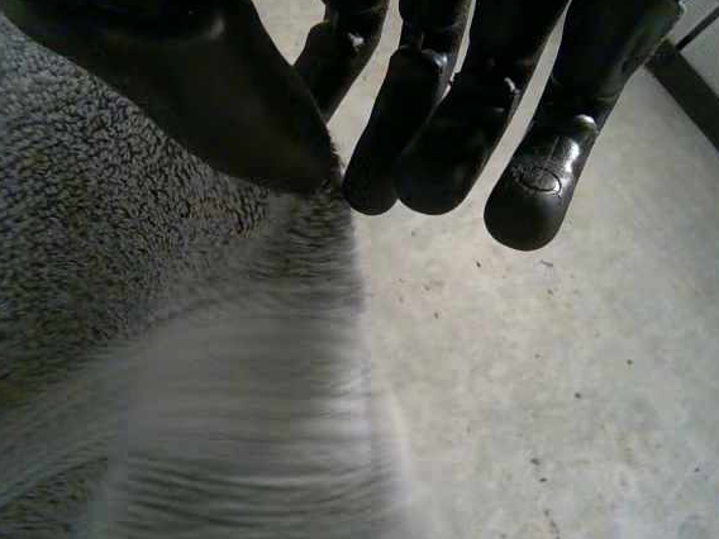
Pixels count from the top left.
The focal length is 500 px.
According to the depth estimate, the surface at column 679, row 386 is 829mm from the camera.
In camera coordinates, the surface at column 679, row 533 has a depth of 694mm.
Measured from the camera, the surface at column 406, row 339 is 666mm away.
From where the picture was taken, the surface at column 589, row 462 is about 689mm away.
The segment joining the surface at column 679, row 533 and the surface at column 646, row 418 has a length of 156mm.
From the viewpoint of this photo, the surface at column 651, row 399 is 789mm away.
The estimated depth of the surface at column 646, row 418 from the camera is 767mm.
